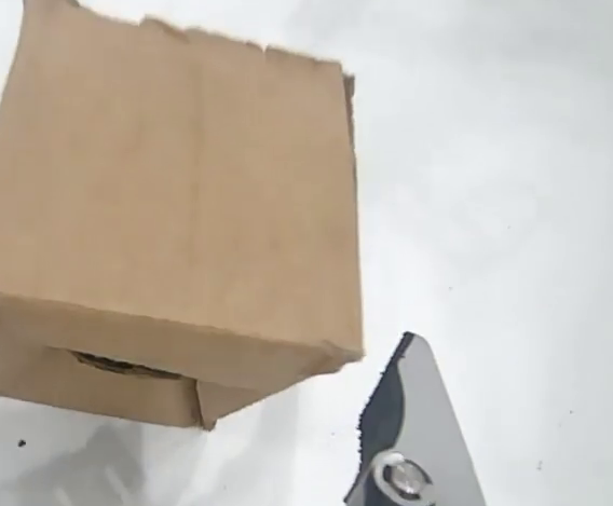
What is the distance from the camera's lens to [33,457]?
0.444ft

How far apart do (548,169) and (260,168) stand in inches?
9.09

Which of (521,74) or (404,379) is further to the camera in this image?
(521,74)

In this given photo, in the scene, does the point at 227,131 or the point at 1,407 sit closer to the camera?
the point at 227,131

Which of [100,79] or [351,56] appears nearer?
[100,79]

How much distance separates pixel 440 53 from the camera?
1.011ft

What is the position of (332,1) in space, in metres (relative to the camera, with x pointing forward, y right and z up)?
(0.290, 0.012, 0.126)

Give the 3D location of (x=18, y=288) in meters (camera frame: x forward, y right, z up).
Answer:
(0.078, -0.047, -0.005)

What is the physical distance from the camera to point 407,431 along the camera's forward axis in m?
0.099

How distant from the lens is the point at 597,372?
10.32 inches

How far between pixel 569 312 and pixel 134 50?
0.226 metres

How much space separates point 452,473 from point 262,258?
0.162 ft

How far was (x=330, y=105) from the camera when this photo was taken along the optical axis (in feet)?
0.434

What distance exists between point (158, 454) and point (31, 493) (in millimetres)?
41

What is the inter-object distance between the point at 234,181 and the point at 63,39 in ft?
0.168

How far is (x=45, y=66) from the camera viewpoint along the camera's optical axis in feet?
0.341

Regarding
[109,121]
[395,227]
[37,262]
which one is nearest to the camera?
[37,262]

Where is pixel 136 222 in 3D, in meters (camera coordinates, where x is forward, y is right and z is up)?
(0.094, -0.031, 0.006)

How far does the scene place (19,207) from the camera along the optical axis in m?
0.085

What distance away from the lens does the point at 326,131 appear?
0.417 feet

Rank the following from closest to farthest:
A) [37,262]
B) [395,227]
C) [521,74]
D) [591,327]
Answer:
[37,262], [395,227], [591,327], [521,74]

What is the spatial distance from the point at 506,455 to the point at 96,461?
0.155 meters

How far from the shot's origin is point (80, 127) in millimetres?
100
